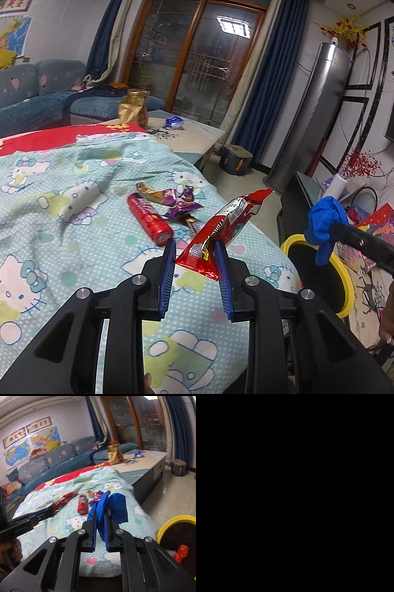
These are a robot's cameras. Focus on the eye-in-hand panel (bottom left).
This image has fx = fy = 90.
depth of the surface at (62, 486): 56 centimetres.
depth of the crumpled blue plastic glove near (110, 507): 12 centimetres.
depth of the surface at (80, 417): 255 centimetres.
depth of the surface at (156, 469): 94 centimetres.
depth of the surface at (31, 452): 210 centimetres.
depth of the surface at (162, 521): 72 centimetres.
